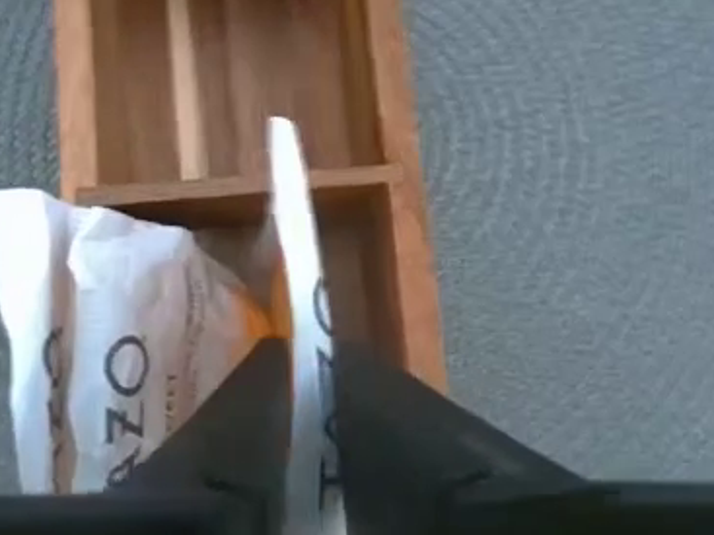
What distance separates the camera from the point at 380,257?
14.8 cm

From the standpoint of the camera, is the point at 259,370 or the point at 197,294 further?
the point at 197,294

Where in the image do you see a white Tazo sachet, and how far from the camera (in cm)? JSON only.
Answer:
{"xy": [302, 323], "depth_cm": 10.2}

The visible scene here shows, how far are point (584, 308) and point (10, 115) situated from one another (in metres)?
0.179

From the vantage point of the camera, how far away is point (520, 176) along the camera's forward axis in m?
0.198

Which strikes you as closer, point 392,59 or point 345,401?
point 345,401

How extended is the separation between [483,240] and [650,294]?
0.052 meters

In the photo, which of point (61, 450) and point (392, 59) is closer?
point (61, 450)

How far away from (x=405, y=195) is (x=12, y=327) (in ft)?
0.274

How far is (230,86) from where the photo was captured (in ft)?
0.584

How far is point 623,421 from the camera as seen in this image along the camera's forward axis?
194 mm

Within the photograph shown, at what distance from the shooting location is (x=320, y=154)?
17.9 centimetres

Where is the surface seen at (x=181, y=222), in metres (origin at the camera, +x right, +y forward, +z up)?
(-0.042, 0.146, 0.011)

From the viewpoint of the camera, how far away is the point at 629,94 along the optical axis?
20.7cm

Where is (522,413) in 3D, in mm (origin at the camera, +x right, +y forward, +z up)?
(46, 189, -41)

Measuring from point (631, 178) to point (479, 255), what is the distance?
53mm

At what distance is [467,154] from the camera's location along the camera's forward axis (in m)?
0.196

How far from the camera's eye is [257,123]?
0.178m
